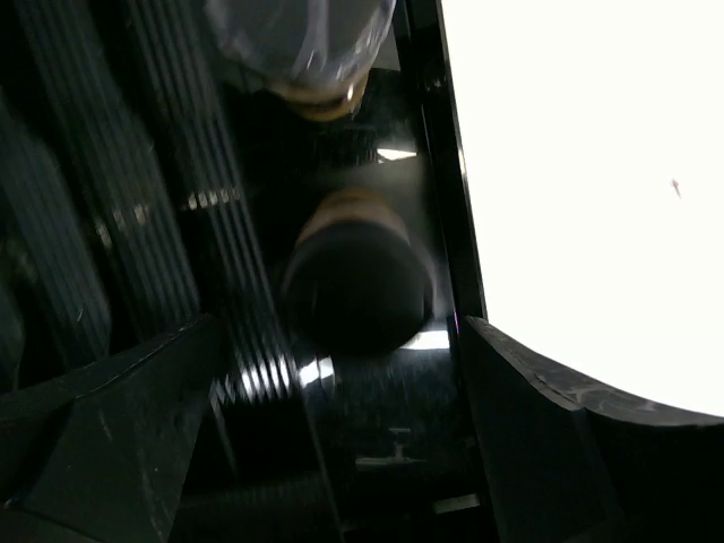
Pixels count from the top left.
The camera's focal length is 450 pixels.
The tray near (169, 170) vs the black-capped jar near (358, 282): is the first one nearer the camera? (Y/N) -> N.
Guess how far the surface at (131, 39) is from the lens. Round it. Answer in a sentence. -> The surface at (131, 39) is at a depth of 18 centimeters.
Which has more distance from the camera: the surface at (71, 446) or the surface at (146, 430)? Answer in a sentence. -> Comparing the surface at (146, 430) with the surface at (71, 446), the object at greater depth is the surface at (146, 430).
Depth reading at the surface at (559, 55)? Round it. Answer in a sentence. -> Looking through the camera, the surface at (559, 55) is about 19 centimeters away.
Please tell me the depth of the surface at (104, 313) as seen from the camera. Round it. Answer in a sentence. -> The depth of the surface at (104, 313) is 21 centimeters.
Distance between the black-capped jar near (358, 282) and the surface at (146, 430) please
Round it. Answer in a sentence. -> Taking depth into account, the black-capped jar near (358, 282) and the surface at (146, 430) are 6 centimeters apart.
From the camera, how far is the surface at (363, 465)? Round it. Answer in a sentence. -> From the lens, the surface at (363, 465) is about 24 centimeters away.
